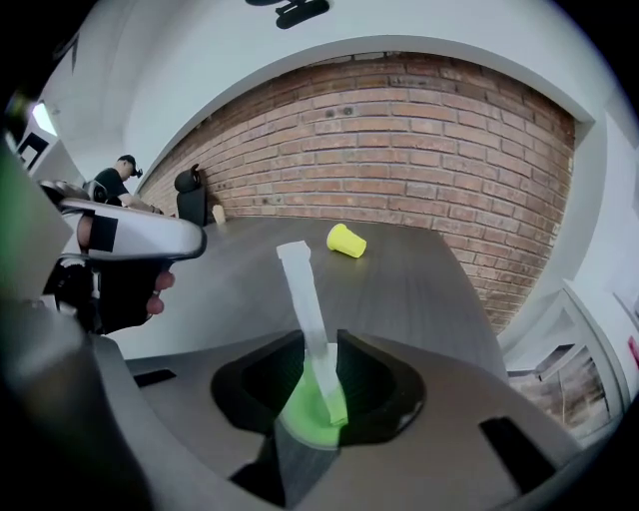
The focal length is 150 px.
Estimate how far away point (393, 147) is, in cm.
42.4
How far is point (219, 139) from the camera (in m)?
0.657
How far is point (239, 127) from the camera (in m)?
0.584
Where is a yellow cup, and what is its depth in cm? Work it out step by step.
Position in the image: (340, 240)
Edge pixels: (328, 234), (365, 246)
Size in the image = sqrt((365 - 328)^2 + (246 - 234)^2) = 39 px
Real size: about 9.1 cm
Distance from the camera = focal length * real size / size in the image = 150 * 9.1 / 39 = 35.0 cm
